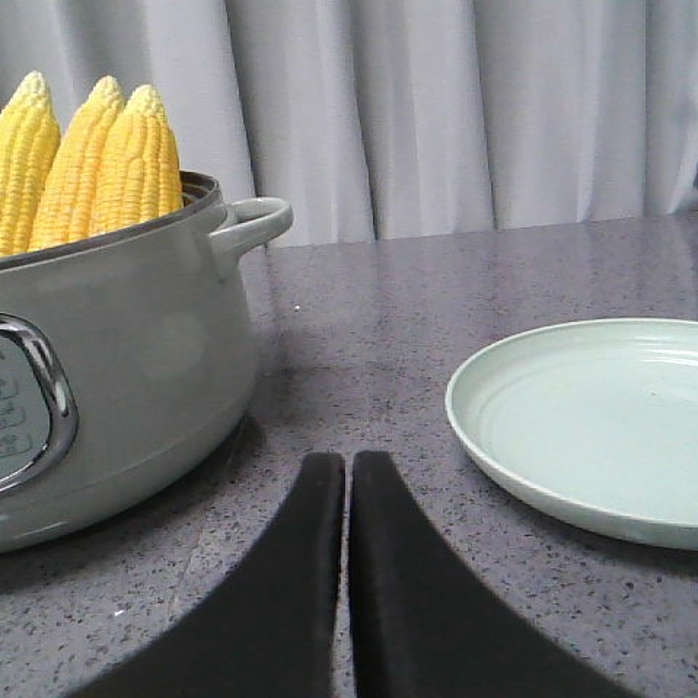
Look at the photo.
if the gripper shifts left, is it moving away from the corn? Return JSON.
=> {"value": false}
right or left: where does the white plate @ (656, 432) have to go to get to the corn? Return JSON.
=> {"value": "left"}
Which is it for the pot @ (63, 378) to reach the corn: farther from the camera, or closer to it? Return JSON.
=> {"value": "farther"}
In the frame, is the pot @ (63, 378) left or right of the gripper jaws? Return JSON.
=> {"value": "left"}
